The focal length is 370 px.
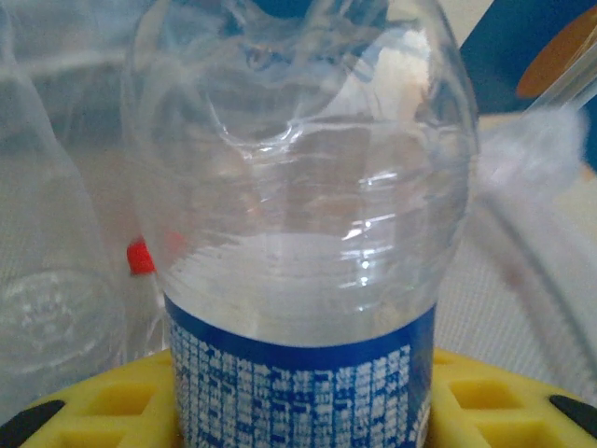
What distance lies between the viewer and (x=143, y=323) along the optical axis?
21.3 centimetres

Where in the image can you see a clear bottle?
(298, 234)

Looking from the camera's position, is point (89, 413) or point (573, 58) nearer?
point (89, 413)

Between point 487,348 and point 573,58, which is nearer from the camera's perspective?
point 487,348

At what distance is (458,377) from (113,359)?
0.613 feet

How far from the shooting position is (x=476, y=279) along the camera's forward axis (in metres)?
0.17

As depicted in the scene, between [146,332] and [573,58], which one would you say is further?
[573,58]

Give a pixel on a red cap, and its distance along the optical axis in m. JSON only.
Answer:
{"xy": [141, 257], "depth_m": 0.212}

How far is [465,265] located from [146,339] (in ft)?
0.59

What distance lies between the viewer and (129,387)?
0.232 feet

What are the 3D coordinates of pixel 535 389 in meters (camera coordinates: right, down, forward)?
(0.043, 0.030, 0.065)

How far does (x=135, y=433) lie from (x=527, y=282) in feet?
0.53

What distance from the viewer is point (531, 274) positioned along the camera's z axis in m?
0.16

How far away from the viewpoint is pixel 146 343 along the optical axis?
0.21 m

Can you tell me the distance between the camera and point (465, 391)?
0.07 meters

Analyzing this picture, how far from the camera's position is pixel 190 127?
109 millimetres

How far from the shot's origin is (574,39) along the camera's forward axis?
17.19 inches

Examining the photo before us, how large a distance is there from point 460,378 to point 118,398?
6.6 centimetres

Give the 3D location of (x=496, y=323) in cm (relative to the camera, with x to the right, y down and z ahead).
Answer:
(8.8, 4.4, 16.1)
